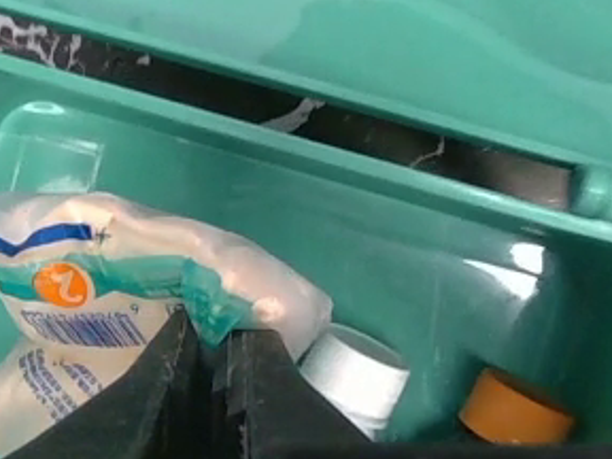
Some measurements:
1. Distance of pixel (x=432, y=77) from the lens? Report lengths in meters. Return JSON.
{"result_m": 0.161}
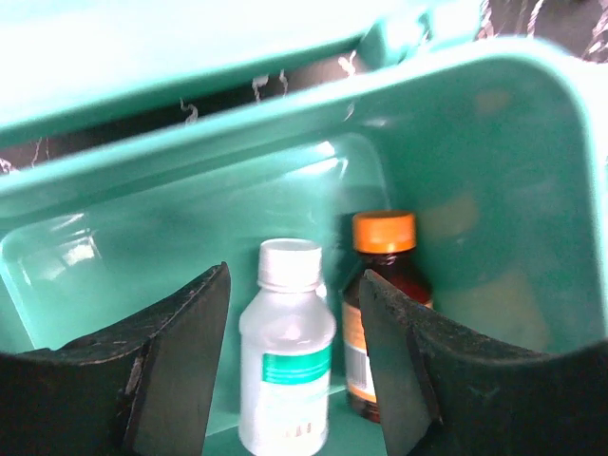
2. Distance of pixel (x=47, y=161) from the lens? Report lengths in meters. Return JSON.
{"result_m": 0.180}
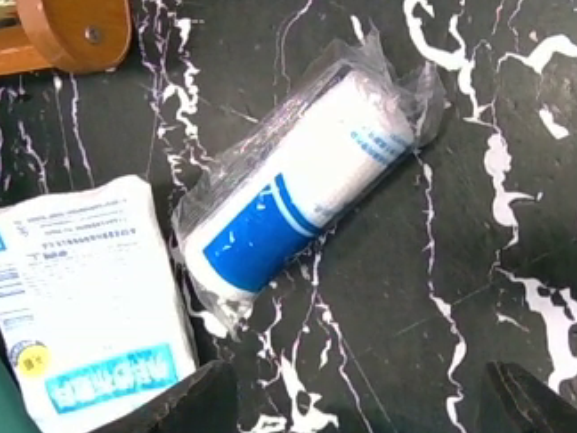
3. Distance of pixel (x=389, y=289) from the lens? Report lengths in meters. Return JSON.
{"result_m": 0.237}
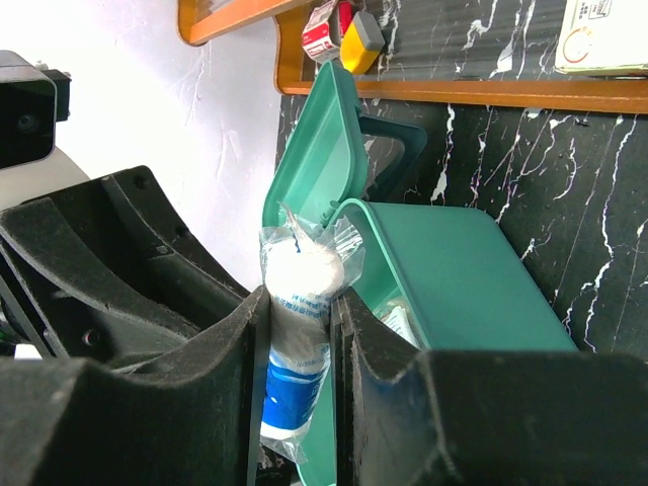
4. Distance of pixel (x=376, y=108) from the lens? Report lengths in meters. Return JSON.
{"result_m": 0.431}
